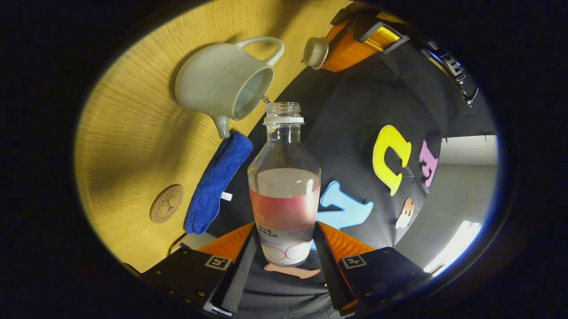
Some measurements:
The camera sees pixel (x=166, y=143) at a depth of 121 millimeters.
Compared with pixel (x=279, y=218), pixel (x=194, y=236) is farther from the lens by 231 millimeters.
In the real scene, pixel (x=337, y=129) and pixel (x=343, y=222) are separated by 452 millimeters, point to point.
